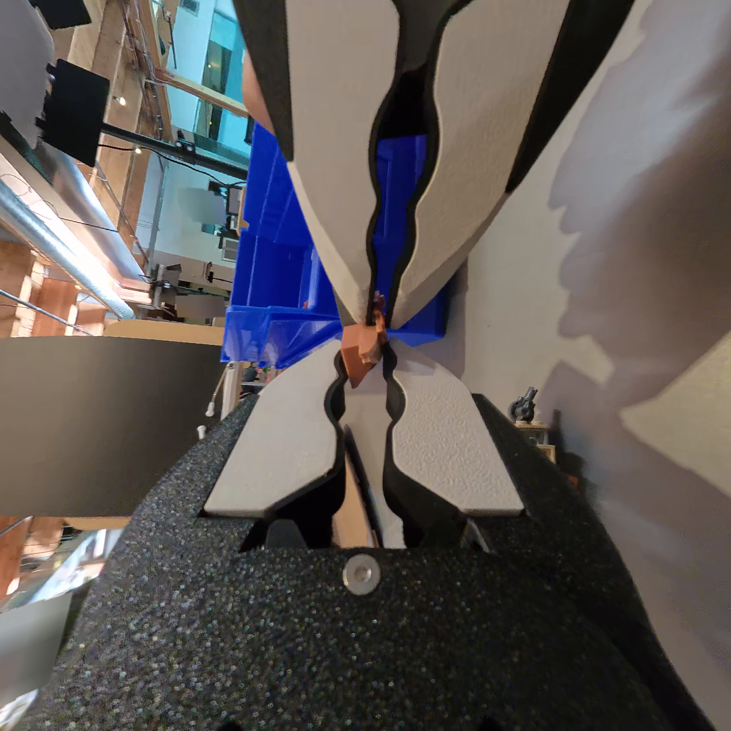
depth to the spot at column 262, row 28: 7.2 cm
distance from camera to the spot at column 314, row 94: 7.7 cm
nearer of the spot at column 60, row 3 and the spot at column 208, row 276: the spot at column 60, row 3
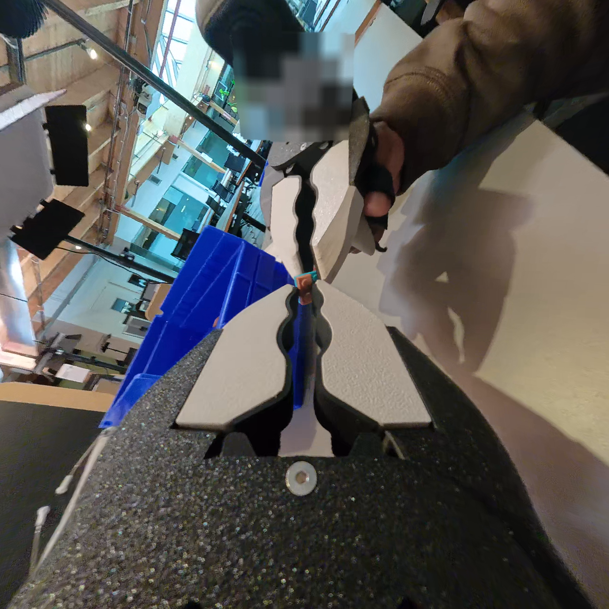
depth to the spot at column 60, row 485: 41.5 cm
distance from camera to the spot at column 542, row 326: 15.7 cm
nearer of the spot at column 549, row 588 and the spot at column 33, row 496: the spot at column 549, row 588
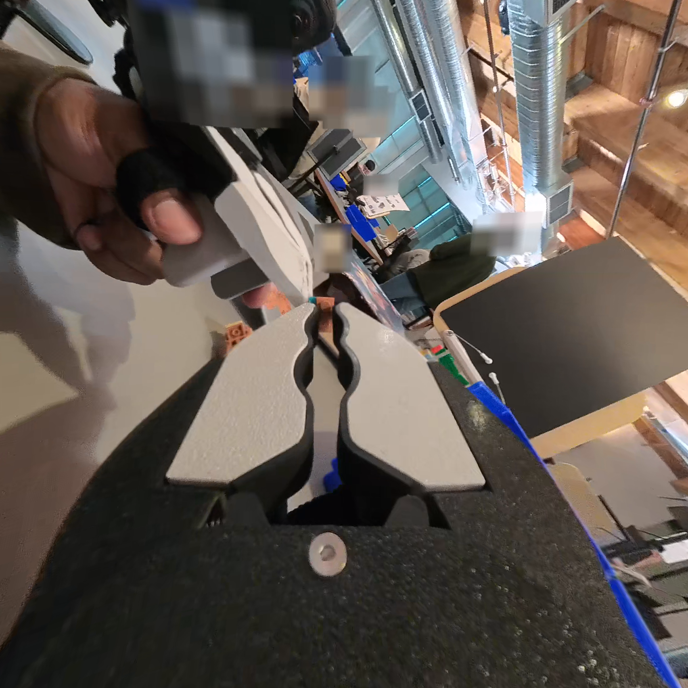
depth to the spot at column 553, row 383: 61.4 cm
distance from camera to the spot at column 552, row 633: 4.7 cm
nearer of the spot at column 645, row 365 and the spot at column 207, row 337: the spot at column 207, row 337
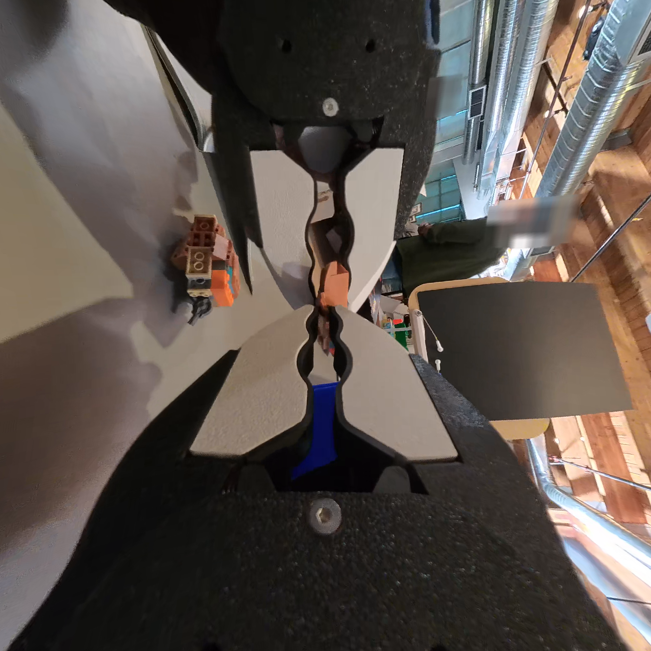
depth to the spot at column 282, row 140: 12.3 cm
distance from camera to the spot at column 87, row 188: 16.4 cm
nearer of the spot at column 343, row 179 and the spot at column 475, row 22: the spot at column 343, row 179
